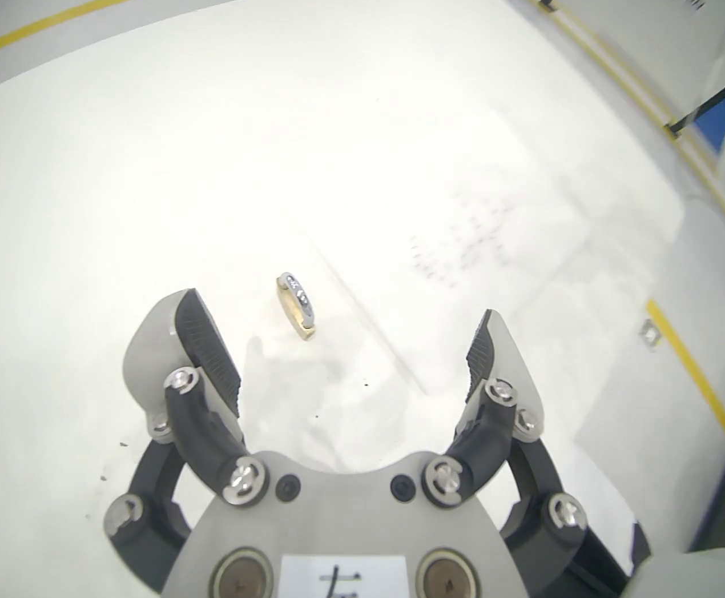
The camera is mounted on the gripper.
What's the camera depth reading for the padlock near (x=296, y=306)? (Unit: m) Leave out the unit.
0.201

Length of the straight line joining point (x=347, y=221) and point (x=354, y=4)? (Unit: m) Leave out the unit.
0.328

Distance between point (x=285, y=357) and the padlock near (x=296, y=306) please
(Unit: m) Leave out the unit.
0.040

farther from camera: point (x=71, y=398) or point (x=354, y=4)?
point (x=354, y=4)

What's the depth of point (x=285, y=357) in this frame? (Unit: m) Leave out the unit.
0.206

depth from camera for point (x=347, y=221)
(Unit: m) Leave out the unit.
0.247

Find the depth of point (x=348, y=64). (Unit: m) Leave out the unit.
0.301

How much distance separates the camera from point (x=559, y=111)? (Unit: m) Leave out the unit.
0.389

